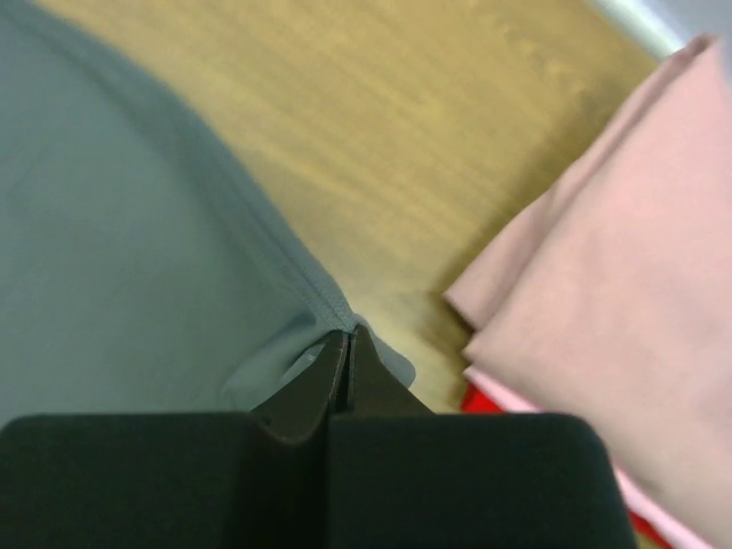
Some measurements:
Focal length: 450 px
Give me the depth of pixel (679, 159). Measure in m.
0.230 m.
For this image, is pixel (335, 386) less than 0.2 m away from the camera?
Yes.
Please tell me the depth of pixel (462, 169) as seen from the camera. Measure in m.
0.275 m.
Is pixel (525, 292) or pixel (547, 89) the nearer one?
Pixel (525, 292).
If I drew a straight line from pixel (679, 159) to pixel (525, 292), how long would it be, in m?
0.110 m.
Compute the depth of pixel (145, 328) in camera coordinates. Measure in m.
0.225 m.
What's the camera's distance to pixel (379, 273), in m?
0.259 m.
